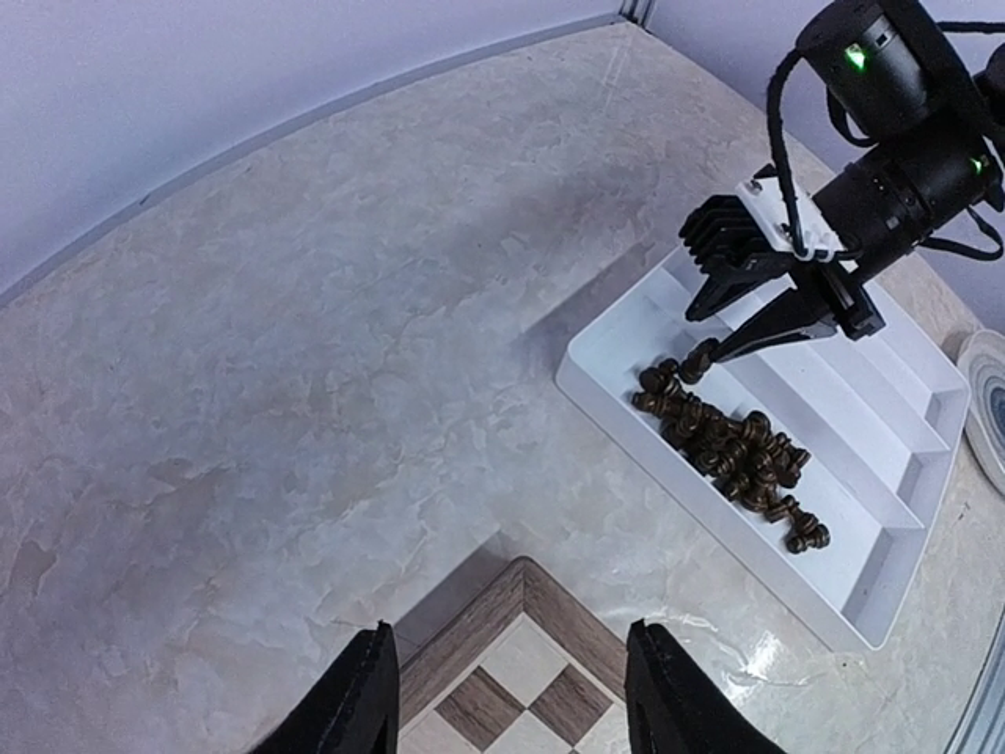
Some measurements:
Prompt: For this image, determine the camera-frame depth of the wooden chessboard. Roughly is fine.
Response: approx. 23 cm

